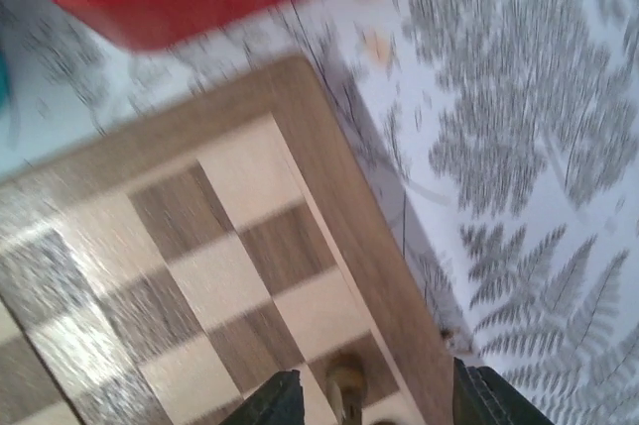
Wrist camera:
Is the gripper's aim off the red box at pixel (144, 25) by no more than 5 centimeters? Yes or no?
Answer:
No.
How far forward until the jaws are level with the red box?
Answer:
Approx. 10.0 centimeters.
